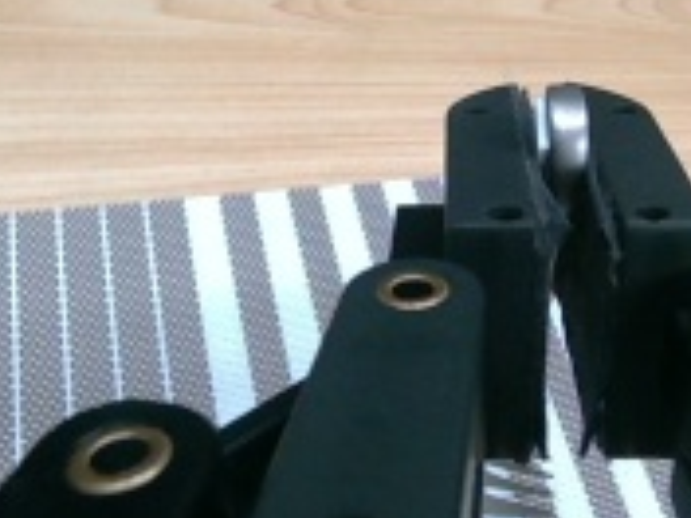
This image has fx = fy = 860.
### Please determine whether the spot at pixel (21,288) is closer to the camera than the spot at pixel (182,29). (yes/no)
Yes

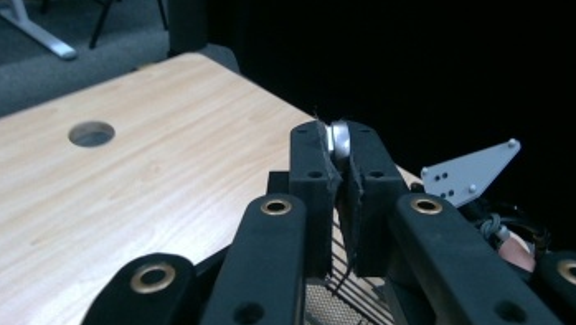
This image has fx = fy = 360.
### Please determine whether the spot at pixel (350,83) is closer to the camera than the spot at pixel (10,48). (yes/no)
Yes

